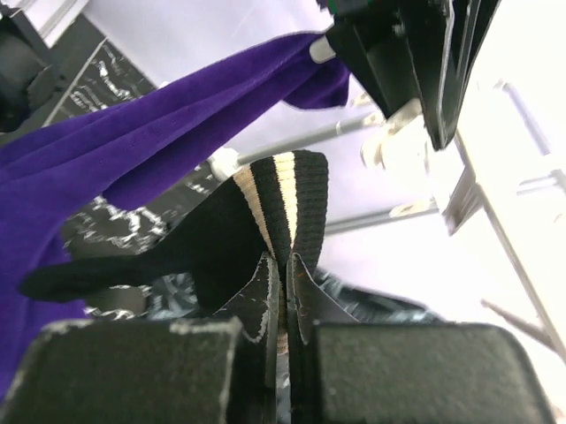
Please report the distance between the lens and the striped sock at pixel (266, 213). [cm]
13.4 cm
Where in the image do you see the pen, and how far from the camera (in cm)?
no pen in view
